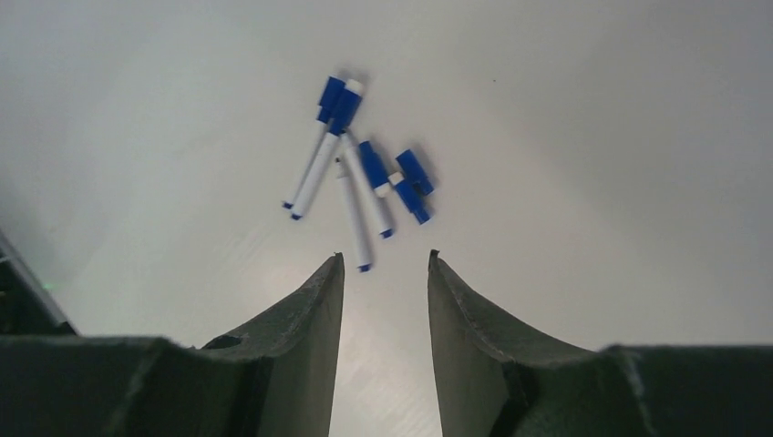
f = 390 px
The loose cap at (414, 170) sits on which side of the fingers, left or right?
Looks like right.
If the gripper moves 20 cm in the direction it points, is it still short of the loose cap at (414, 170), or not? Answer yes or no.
no
